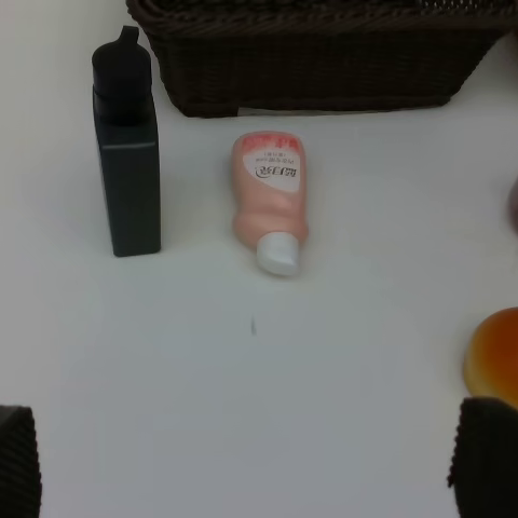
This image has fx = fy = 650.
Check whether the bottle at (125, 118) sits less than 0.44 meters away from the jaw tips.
yep
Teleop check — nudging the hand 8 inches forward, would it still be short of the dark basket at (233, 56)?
yep
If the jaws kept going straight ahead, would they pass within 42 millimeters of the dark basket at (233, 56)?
yep
